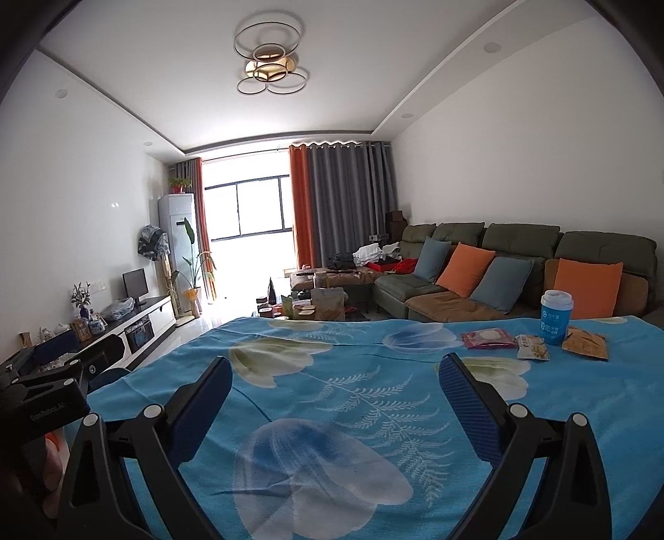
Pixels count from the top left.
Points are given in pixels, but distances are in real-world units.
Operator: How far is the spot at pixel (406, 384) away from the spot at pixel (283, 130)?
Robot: Around 3.57 metres.
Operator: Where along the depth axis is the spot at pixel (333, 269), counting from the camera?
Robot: Around 3.02 metres.
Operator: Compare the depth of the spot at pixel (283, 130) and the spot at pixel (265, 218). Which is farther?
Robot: The spot at pixel (265, 218).
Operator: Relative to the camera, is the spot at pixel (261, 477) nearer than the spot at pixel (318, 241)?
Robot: Yes.
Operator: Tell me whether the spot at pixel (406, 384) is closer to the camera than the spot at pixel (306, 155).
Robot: Yes.
